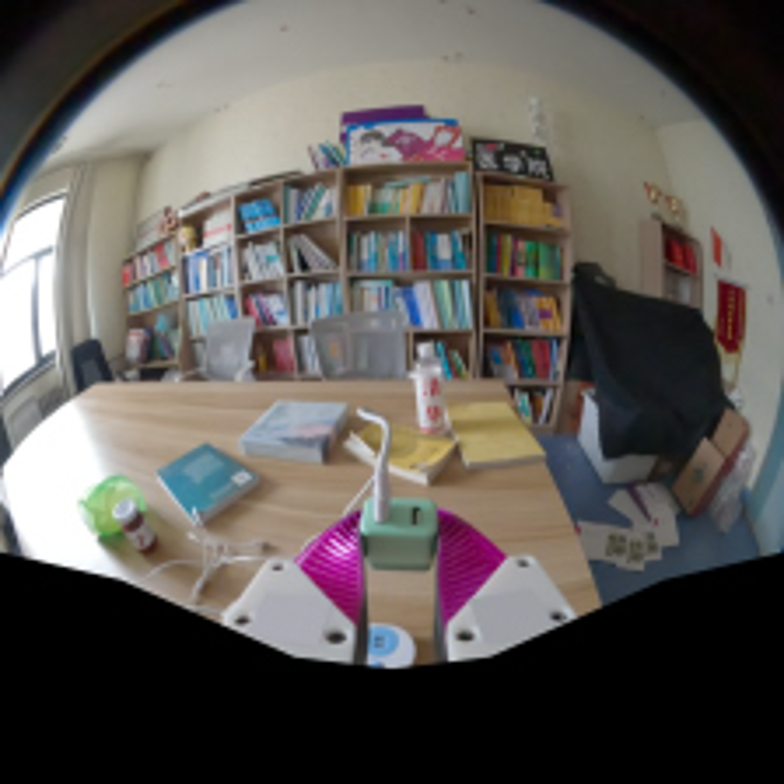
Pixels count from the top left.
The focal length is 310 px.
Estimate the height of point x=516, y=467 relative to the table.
Approx. 0.0 in.
